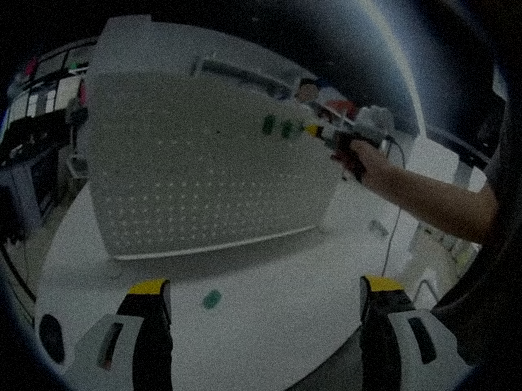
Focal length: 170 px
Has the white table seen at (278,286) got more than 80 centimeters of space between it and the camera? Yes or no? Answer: No.
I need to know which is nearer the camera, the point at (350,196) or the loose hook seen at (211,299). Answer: The loose hook seen at (211,299).
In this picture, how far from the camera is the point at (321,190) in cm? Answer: 56.9 centimeters.
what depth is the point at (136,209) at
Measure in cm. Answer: 26.3 centimeters.
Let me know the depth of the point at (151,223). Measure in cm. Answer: 29.5 centimeters.
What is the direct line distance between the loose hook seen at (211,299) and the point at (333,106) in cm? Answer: 438.2 centimeters.
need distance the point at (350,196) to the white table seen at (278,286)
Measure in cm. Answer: 112.8 centimeters.
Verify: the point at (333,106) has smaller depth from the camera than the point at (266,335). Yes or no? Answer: No.
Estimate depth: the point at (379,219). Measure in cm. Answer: 95.0 centimeters.
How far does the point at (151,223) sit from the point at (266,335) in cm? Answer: 30.7 centimeters.
